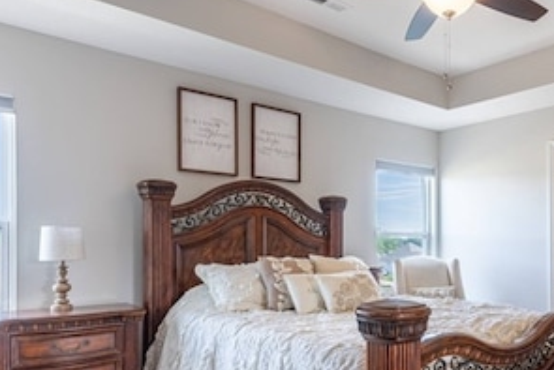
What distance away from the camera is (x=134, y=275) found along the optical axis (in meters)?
3.86

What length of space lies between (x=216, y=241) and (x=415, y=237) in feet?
8.09

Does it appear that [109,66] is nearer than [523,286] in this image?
Yes

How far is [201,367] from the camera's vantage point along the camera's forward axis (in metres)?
2.97

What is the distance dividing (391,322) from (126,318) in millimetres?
2100

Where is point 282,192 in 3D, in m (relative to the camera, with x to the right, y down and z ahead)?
(0.08, 0.08, 4.36)

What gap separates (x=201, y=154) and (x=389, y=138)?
2058 mm

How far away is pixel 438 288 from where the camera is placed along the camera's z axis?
4.57 m

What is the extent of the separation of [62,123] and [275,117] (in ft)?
5.19

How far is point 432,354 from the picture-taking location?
5.97 feet

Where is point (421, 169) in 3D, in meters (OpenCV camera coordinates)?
(1.63, -0.17, 5.56)

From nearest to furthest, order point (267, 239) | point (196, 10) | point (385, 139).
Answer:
1. point (196, 10)
2. point (267, 239)
3. point (385, 139)

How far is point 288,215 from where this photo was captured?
14.3ft

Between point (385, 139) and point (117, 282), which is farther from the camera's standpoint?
point (385, 139)

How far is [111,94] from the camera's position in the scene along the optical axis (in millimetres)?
3915

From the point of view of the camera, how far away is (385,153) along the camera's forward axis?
5.22m

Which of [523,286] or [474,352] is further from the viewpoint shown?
[523,286]

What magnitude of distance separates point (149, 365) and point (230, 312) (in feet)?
2.42

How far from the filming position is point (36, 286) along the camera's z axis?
355 cm

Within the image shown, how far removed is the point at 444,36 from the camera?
12.9ft

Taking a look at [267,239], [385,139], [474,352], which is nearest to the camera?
[474,352]

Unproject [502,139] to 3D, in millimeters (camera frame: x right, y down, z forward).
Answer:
(2330, -473, 4990)

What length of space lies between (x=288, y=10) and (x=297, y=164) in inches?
52.2
